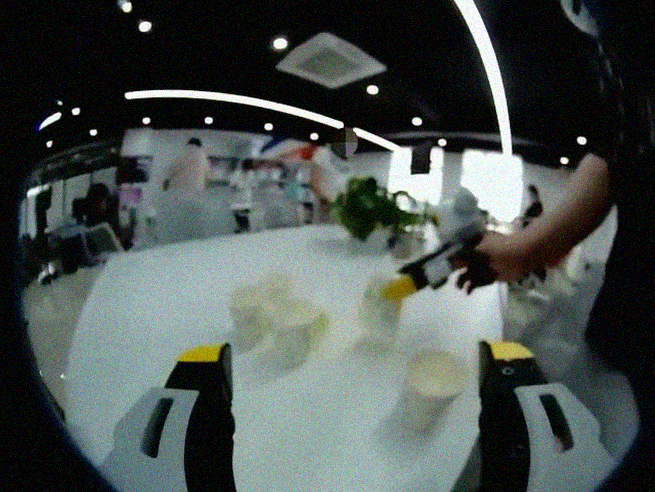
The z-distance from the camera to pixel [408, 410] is 17.2 centimeters.
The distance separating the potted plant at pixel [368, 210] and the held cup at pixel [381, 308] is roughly 55.1 centimeters.
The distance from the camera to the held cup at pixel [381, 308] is 30.3 centimeters.
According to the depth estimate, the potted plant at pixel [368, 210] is 80.1 centimeters from the camera.
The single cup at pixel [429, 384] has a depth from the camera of 16.5 centimeters.
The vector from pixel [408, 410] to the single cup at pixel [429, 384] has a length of 4.0 centimeters.
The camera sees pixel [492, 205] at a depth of 434.7 centimeters.
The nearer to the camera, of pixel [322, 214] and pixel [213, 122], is pixel [322, 214].
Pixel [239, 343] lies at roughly 30.9 centimeters from the camera.
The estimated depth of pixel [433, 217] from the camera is 31.3 centimeters.
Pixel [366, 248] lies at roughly 91.5 centimeters from the camera.
